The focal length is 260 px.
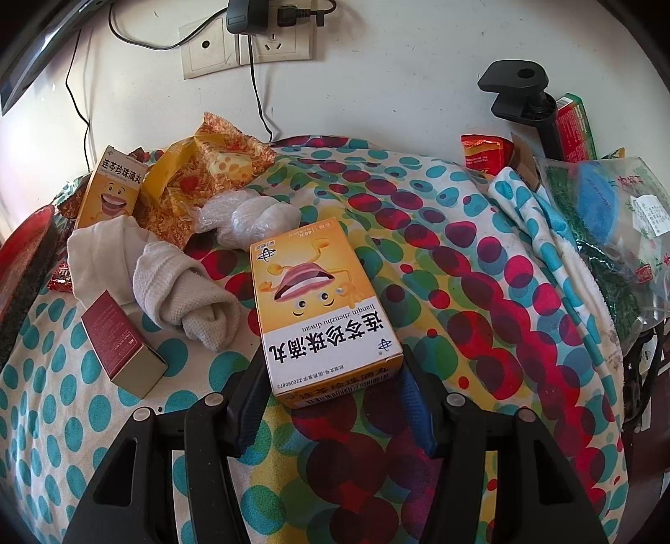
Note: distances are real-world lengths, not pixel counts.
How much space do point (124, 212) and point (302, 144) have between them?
0.223 metres

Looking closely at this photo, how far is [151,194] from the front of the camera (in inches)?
6.67

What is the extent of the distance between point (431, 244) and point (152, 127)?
41.4 centimetres

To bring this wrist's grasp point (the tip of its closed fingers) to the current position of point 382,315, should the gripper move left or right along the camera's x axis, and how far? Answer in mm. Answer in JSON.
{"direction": "right", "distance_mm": 18}

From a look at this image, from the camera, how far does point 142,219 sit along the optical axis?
0.604ft

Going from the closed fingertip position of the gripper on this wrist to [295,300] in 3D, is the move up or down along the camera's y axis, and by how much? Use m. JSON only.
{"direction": "up", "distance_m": 0.029}

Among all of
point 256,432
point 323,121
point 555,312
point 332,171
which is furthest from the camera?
point 323,121

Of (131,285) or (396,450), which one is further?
(131,285)

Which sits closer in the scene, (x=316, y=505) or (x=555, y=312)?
(x=316, y=505)

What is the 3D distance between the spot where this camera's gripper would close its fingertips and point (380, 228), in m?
0.105

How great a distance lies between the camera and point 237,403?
7.4cm

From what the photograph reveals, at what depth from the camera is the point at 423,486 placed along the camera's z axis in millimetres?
84

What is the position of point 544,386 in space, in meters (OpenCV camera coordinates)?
(0.125, 0.061, 0.107)

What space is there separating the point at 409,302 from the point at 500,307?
0.071m

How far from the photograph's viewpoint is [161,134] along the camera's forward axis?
0.273m

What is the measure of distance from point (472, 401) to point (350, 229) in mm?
131

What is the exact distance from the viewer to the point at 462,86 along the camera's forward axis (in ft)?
0.670

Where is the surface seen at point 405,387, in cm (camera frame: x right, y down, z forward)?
(2.9, 4.2, 9.6)

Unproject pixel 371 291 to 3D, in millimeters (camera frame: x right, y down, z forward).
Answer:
(16, 3, 110)

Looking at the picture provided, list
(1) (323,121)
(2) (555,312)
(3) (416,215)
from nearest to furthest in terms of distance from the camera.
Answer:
(2) (555,312) → (3) (416,215) → (1) (323,121)

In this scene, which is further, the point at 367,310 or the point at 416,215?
the point at 416,215

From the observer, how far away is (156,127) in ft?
0.865

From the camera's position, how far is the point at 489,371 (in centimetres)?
11.8

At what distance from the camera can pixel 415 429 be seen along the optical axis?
0.078m

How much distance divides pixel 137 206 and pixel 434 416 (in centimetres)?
27.1

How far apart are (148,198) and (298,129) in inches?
7.78

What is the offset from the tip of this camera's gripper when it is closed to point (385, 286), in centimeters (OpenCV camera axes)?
(2.7, -3.6, 1.1)
